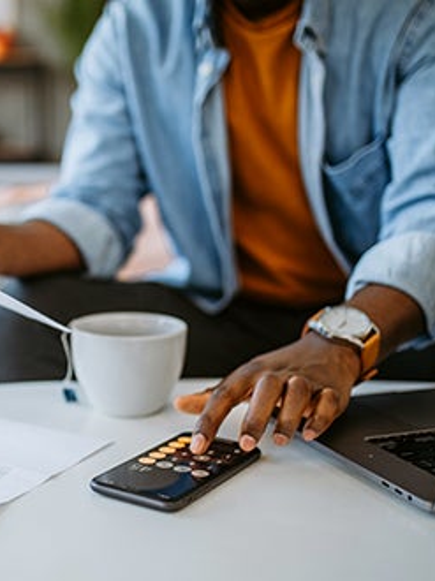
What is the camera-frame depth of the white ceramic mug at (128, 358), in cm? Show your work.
Opposite edges: (71, 363), (183, 363)
True size parallel to the image plane ≈ 8.9 cm
Apparent size = 183 - 71 = 112 px
Focal length ≈ 1040 px
Distance from the camera = focal length × true size / apparent size = 1040 × 8.9 / 112 = 82.6 cm
